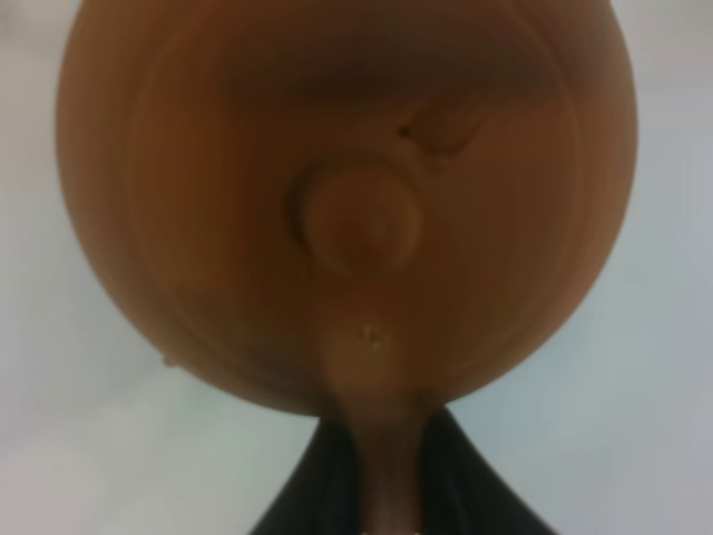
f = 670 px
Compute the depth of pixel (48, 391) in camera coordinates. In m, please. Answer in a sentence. Its depth is about 0.213 m.
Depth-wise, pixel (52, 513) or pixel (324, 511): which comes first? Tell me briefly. Pixel (324, 511), by the look of it.
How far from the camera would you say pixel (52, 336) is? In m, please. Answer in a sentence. It's about 0.210 m away.
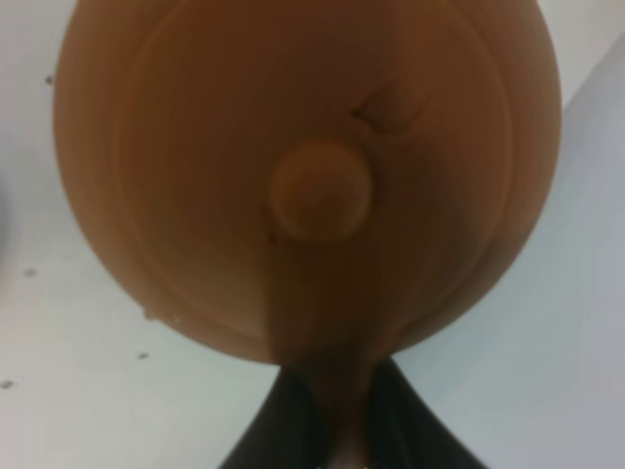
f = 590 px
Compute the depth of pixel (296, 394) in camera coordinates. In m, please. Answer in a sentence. Its depth is about 0.101 m.
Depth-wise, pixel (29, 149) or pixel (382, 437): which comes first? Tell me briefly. Pixel (382, 437), by the look of it.
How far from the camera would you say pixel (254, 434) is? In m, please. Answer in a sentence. It's about 0.090 m away.
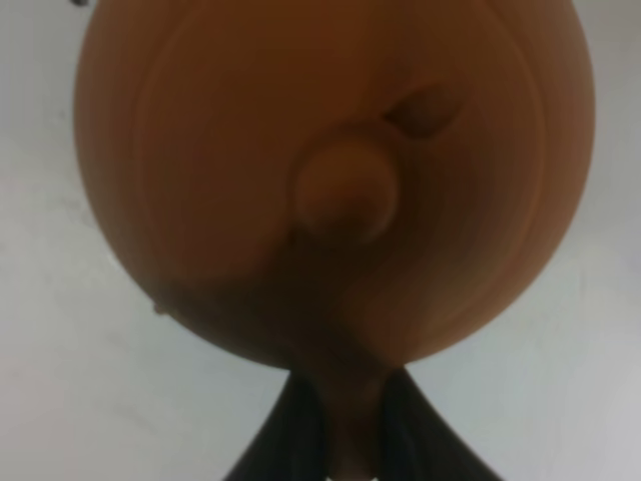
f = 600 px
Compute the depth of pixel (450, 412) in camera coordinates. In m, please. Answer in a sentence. Its depth is about 0.195 m.
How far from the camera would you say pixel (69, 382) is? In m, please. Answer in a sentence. It's about 0.186 m away.
